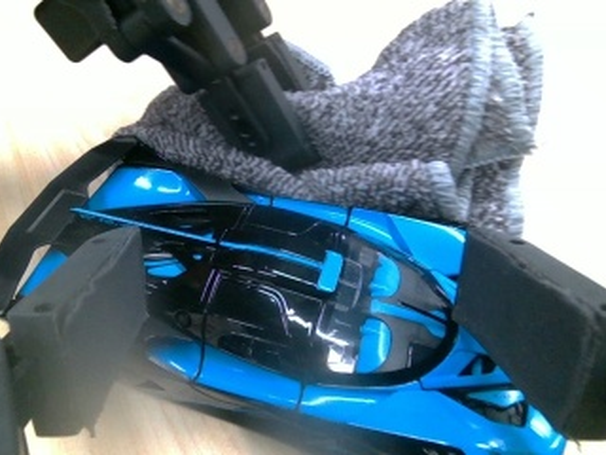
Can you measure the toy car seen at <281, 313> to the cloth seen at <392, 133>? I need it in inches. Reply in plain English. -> They're about 2.5 in apart.
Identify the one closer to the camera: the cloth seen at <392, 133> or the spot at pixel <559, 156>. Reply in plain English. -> Pretty sure it's the cloth seen at <392, 133>.
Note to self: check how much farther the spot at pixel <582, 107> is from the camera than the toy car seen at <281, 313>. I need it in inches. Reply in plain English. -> Looks like 3.9 in.
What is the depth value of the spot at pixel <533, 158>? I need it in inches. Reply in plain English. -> 6.8 in from the camera.
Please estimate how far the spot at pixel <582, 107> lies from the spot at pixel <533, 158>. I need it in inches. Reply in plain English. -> My estimate is 1.8 in.
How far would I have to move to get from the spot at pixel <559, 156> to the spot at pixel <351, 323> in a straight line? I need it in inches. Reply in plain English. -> Approximately 5.1 in.
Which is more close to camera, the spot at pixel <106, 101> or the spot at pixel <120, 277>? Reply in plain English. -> The spot at pixel <120, 277>, it seems.
